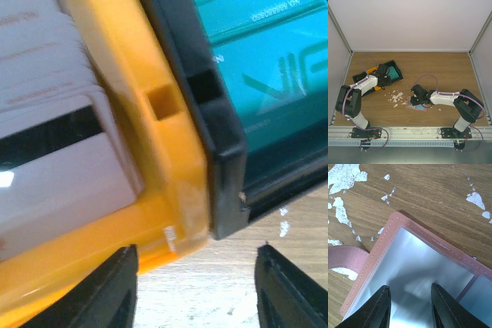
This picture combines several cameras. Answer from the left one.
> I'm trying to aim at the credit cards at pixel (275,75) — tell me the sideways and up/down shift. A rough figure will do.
4 centimeters to the right and 6 centimeters up in the tool frame.
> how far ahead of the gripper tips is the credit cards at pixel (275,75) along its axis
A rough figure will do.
6 centimeters or so.
